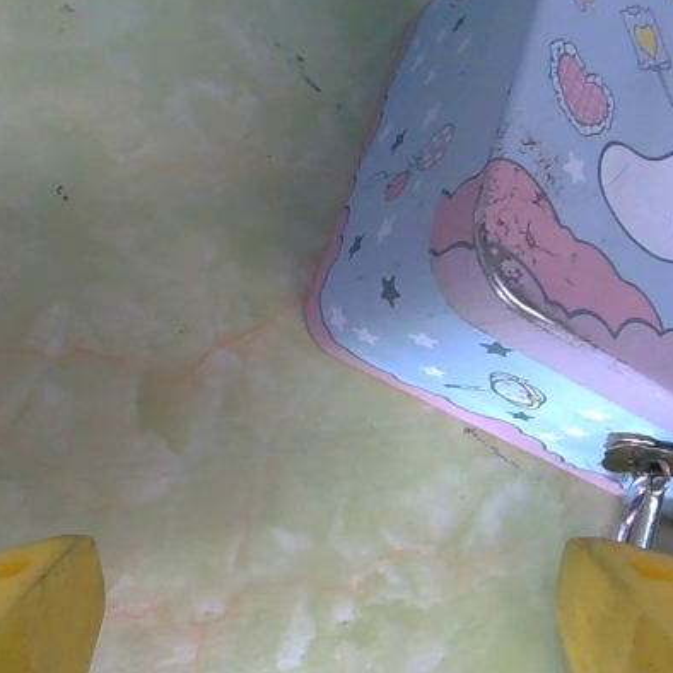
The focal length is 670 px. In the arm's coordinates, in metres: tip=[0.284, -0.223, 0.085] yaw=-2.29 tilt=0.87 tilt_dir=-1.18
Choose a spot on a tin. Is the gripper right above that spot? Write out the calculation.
Tin: pixel (663, 251)
Going straight down, the gripper lands at: (188, 512)
Offset right in the image ~ 0.074 m
Offset up in the image ~ 0.053 m
Image right, in the arm's axes = (cos(yaw), sin(yaw)) = (cos(-2.29), sin(-2.29)) = (-0.659, -0.752)
Image up, in the arm's axes = (-sin(yaw), cos(yaw)) = (0.752, -0.659)
Move = offset right * image right + offset up * image up = 0.074 * (-0.659, -0.752) + 0.053 * (0.752, -0.659) = (-0.009, -0.091) m
Goal = tip + move = (0.284, -0.223) + (-0.009, -0.091) = (0.275, -0.314) m
Length of the move = sqrt((-0.009)**2 + (-0.091)**2) = 0.091 m
Lined up (within 0.02 m)? 0.091 >= 0.02, so no
